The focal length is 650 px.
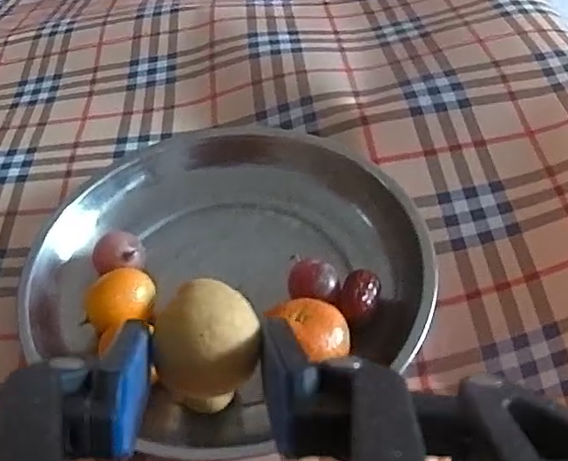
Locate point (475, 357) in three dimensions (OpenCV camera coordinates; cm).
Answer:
(9.2, 6.1, 29.9)

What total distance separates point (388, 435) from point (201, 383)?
0.204 ft

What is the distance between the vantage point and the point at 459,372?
0.30 metres

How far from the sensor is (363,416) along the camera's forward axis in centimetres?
8.4

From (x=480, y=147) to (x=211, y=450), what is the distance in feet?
0.78

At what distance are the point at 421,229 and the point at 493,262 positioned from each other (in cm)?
4.4

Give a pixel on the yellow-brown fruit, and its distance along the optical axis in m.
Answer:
(210,340), 0.134 m

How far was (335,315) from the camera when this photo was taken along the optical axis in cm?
29.4

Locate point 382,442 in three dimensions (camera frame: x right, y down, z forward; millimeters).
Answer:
(12, 26, 77)

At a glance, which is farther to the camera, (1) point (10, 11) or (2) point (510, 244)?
(1) point (10, 11)

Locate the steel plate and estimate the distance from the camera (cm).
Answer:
(419, 270), 31.5 cm

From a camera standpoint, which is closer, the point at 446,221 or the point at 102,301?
the point at 102,301

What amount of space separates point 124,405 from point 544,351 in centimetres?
24.2

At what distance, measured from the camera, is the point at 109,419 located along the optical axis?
0.09m

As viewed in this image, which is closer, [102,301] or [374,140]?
[102,301]

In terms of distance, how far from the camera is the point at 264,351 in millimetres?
132

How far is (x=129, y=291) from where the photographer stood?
1.031 feet

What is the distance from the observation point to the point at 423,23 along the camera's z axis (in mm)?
485

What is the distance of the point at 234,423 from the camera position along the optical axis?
0.928ft
